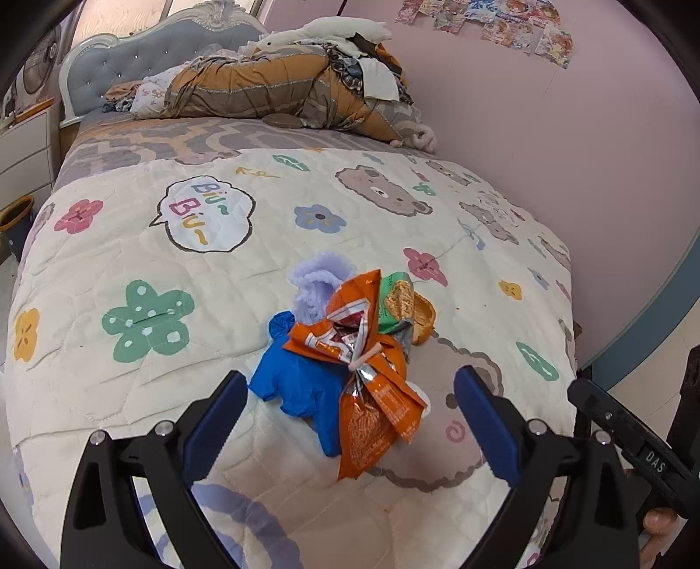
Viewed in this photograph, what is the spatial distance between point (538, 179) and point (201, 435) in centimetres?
168.1

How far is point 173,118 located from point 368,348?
115.2cm

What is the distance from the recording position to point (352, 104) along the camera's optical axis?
0.98m

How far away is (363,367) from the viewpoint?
0.564 feet

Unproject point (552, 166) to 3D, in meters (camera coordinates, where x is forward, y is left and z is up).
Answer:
(1.035, -1.113, 0.726)

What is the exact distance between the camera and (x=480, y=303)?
0.38 m

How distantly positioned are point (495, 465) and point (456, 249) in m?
0.47

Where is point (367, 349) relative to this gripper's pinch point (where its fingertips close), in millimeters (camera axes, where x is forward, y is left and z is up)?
(44, -11, 1)

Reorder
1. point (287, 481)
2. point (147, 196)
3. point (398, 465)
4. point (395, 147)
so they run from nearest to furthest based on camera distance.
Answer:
1. point (287, 481)
2. point (398, 465)
3. point (147, 196)
4. point (395, 147)

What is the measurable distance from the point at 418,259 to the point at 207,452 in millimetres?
391

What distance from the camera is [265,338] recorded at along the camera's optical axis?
22.8 cm

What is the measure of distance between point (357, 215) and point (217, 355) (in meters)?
0.34

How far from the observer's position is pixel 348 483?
16.2 cm

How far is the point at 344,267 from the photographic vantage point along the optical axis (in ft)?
0.77

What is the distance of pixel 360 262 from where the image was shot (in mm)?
352

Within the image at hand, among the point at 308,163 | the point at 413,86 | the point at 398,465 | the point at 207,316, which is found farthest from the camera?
the point at 413,86

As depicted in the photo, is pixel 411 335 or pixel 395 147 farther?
pixel 395 147

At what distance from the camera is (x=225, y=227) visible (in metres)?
0.31

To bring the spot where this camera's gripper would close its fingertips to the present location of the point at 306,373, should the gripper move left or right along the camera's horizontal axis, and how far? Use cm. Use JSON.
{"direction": "left", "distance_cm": 3.2}

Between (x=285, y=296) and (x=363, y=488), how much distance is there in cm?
19.4

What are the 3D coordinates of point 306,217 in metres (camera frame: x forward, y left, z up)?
(0.387, 0.066, 0.121)

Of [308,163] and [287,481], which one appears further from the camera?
[308,163]

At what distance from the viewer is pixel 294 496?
14.2 centimetres

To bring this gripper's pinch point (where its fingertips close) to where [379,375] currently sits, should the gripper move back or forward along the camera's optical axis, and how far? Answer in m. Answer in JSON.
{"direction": "forward", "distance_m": 0.040}

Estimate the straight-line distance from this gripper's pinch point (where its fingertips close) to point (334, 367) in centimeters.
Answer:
7.3

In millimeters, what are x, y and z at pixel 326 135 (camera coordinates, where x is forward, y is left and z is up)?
(967, 98, 673)

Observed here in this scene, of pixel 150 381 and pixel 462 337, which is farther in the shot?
pixel 462 337
